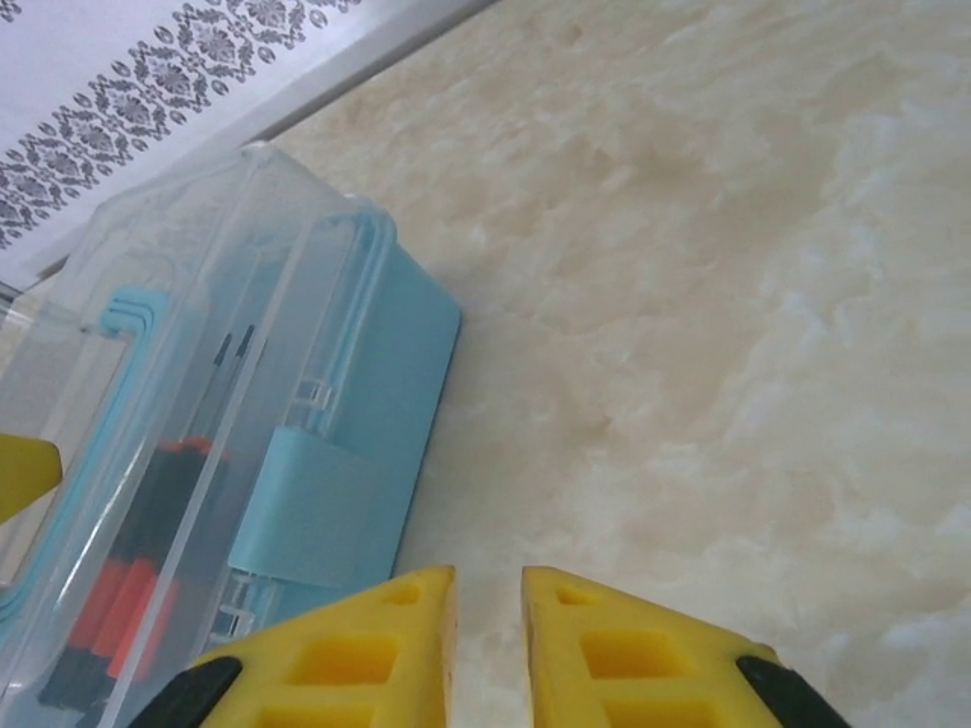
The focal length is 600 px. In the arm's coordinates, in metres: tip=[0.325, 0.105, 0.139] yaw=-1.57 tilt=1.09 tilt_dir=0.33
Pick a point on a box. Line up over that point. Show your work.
Box: at (251, 458)
Going straight down, the gripper lands at: (701, 661)
Error right in the image ≈ -0.105 m
Error up in the image ≈ 0.056 m
Image right, in the arm's axes = (cos(yaw), sin(yaw)) = (cos(-1.57), sin(-1.57)) = (0.001, -1.000)
Image up, in the arm's axes = (-sin(yaw), cos(yaw)) = (1.000, 0.001)
Move = error right × image right + error up × image up = -0.105 × (0.001, -1.000) + 0.056 × (1.000, 0.001) = (0.056, 0.105) m
Goal = tip + move = (0.325, 0.105) + (0.056, 0.105) = (0.381, 0.210) m
Length of the move = √(0.056² + 0.105²) = 0.119 m
Lined up to begin with (within 0.02 m)? 0.119 ≥ 0.02, so no
